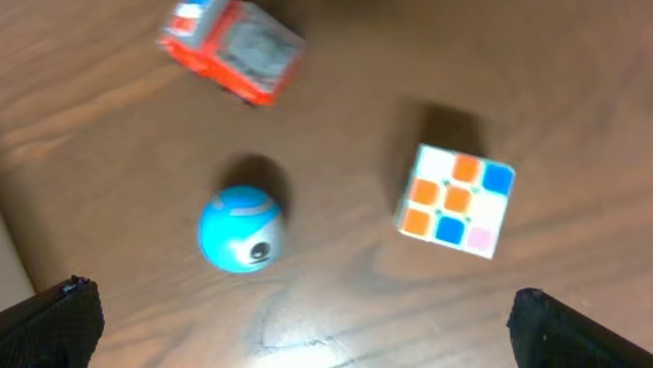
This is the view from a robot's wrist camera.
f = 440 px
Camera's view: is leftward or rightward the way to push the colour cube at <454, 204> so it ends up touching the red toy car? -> leftward
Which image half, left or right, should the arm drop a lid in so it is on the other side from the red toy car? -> right
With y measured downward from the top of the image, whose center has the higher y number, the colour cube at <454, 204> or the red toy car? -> the colour cube
